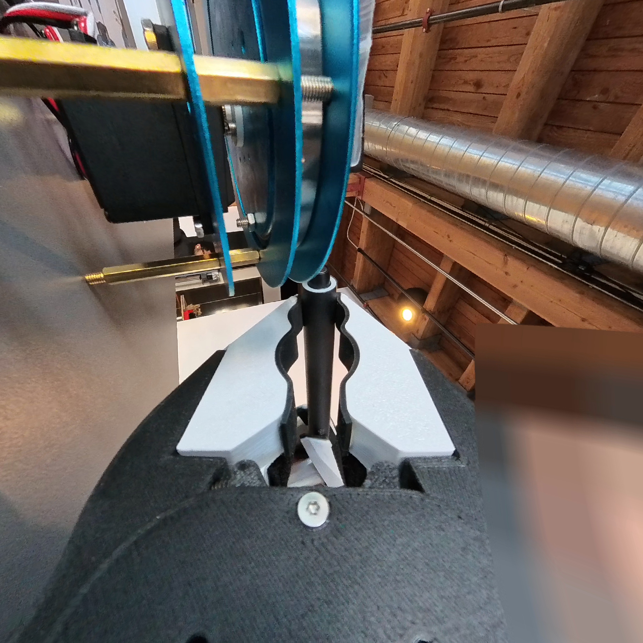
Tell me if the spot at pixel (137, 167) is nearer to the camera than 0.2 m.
yes
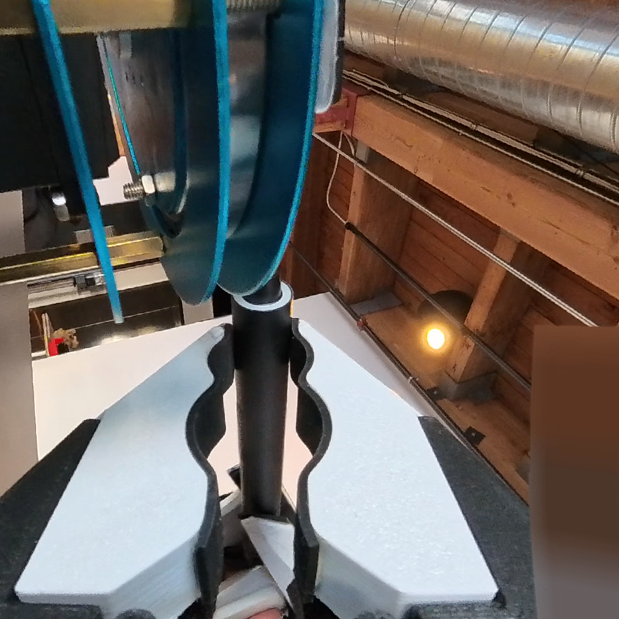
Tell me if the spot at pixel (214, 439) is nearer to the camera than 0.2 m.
yes
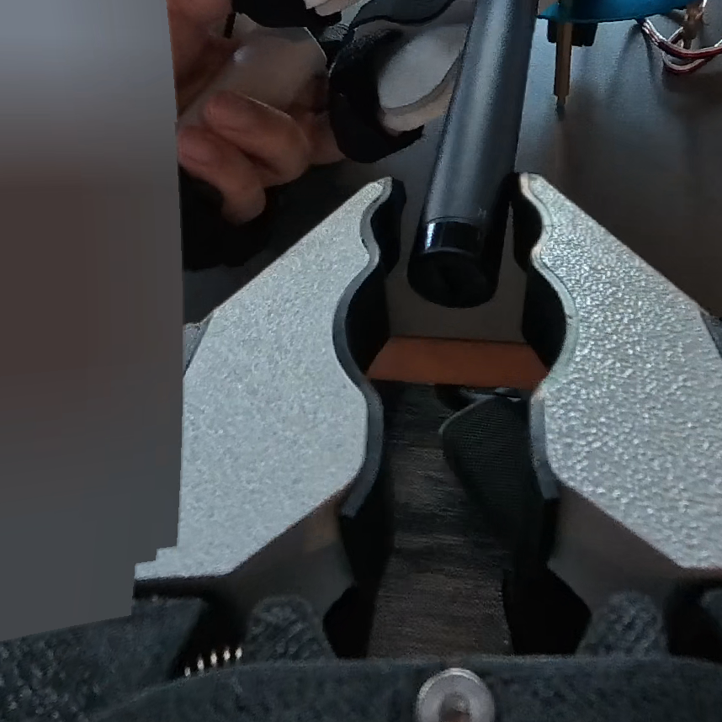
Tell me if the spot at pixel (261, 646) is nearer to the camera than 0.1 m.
yes
